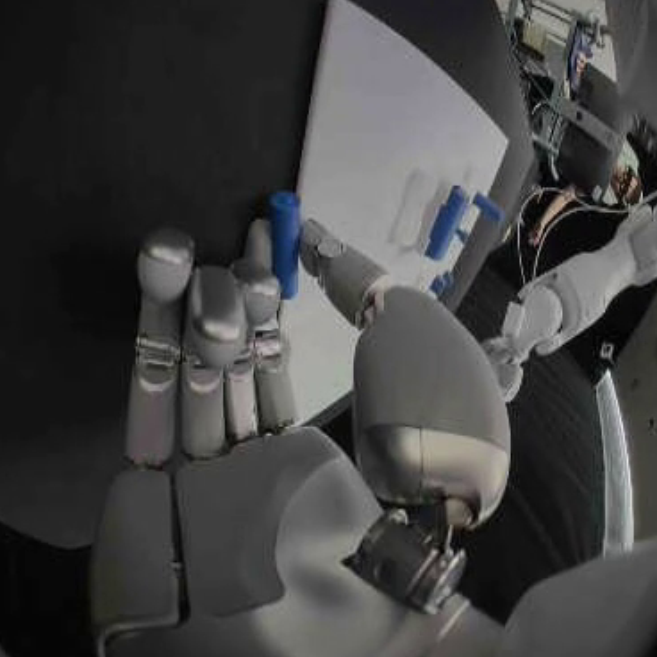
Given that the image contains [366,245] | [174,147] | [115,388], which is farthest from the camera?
[366,245]

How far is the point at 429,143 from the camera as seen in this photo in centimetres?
17.1

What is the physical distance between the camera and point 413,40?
103mm

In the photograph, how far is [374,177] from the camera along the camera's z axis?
0.16m

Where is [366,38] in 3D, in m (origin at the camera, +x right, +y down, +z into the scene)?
(0.025, -0.121, 0.088)

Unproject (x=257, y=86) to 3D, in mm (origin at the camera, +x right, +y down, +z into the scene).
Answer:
(-29, -85, 80)

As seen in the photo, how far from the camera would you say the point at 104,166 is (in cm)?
5.8

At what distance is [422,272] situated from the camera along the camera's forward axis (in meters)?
0.32

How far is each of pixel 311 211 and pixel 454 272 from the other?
44.0 centimetres

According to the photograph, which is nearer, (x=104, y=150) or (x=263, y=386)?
(x=104, y=150)

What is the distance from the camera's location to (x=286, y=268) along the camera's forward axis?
13.3cm

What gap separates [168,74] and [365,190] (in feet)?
0.44

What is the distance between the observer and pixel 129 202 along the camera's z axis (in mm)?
73

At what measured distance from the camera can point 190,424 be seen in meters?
0.08

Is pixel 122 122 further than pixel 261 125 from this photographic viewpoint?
No

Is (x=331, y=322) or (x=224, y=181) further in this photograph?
(x=331, y=322)

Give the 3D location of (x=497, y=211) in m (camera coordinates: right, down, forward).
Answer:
(0.223, -0.113, 0.256)

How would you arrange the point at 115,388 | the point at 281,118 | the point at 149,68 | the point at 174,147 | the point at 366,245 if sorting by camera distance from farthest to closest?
the point at 366,245 → the point at 115,388 → the point at 281,118 → the point at 174,147 → the point at 149,68

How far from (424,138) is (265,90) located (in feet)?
0.46

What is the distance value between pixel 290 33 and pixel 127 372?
18.1cm

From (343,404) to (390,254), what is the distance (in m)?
0.32

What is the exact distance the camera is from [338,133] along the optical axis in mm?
118

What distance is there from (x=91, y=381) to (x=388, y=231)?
0.25 m
